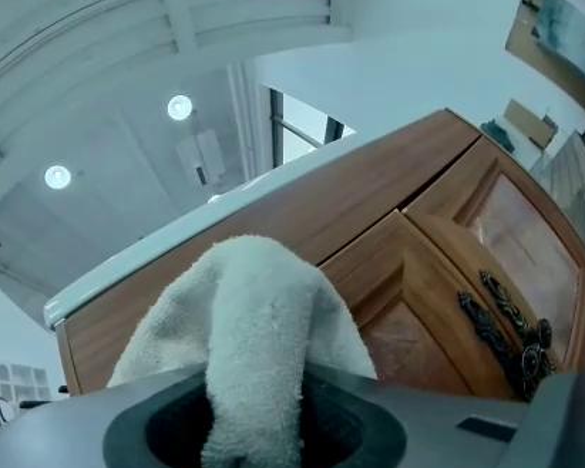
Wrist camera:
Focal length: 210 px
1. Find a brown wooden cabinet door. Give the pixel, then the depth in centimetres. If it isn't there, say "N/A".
436,302, 14.1 centimeters
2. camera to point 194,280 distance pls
Roughly 9.2 centimeters from the viewpoint.
